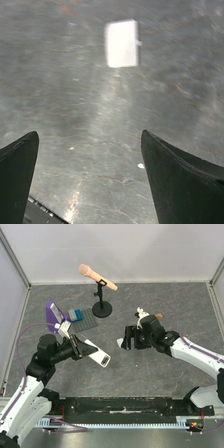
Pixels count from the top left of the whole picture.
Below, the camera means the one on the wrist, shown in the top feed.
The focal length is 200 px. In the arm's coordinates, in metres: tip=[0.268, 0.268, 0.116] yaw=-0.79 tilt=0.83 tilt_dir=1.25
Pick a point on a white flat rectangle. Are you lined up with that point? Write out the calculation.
White flat rectangle: at (122, 43)
Going straight down, the gripper lands at: (128, 113)
Offset right in the picture ≈ -0.008 m
Offset up in the picture ≈ 0.081 m
Picture right, in the arm's axes = (cos(yaw), sin(yaw)) = (cos(-0.79), sin(-0.79)) = (0.704, -0.710)
Picture up, in the arm's axes = (-sin(yaw), cos(yaw)) = (0.710, 0.704)
Move = offset right * picture right + offset up * picture up = -0.008 * (0.704, -0.710) + 0.081 * (0.710, 0.704) = (0.052, 0.063) m
Target = tip + move = (0.268, 0.268) + (0.052, 0.063) = (0.320, 0.331) m
Distance to move = sqrt(0.052^2 + 0.063^2) = 0.082 m
Lined up (within 0.02 m)? 0.082 >= 0.02, so no
